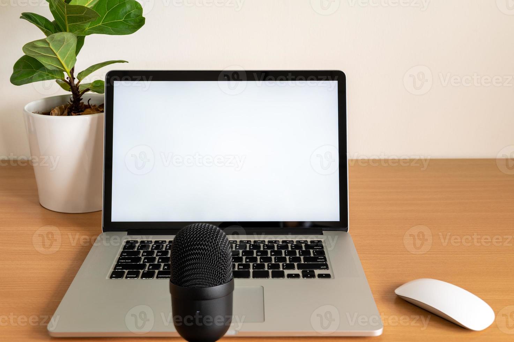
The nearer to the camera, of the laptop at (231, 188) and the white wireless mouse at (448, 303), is the white wireless mouse.
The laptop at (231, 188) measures 14.1 inches across.
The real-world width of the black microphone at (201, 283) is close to 2.6 inches.
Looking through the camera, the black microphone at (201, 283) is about 26.1 inches away.
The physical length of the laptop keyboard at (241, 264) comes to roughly 10.7 inches.
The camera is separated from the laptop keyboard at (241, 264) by 32.8 inches.
